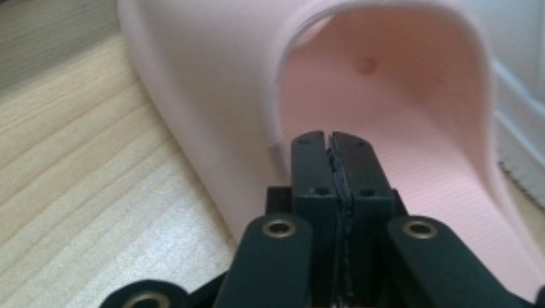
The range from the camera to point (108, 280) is 13 centimetres.
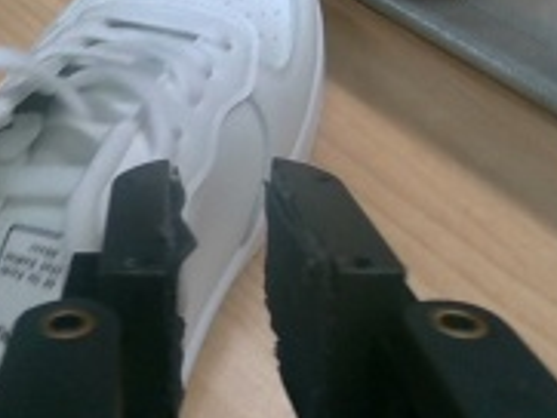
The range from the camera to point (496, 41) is 28 centimetres.
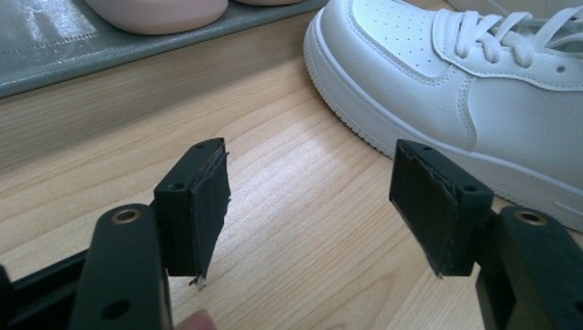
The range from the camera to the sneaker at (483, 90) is 17 centimetres.
